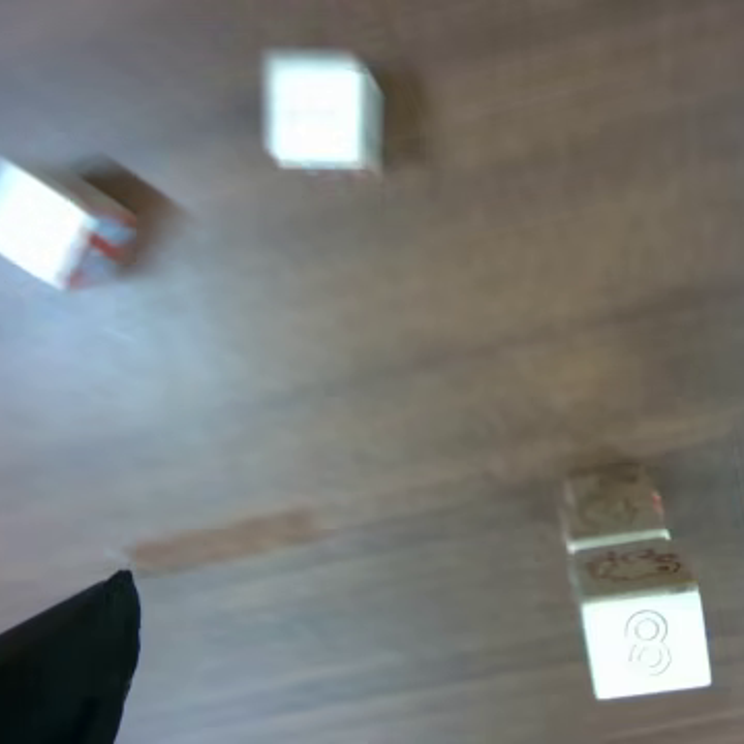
the white cube located at <323, 91> lateral position vs fingertips (centimeters; use signs: + is right): -4.4
gripper advance to level with the white cube located at <323, 91> (centimeters): 15.6
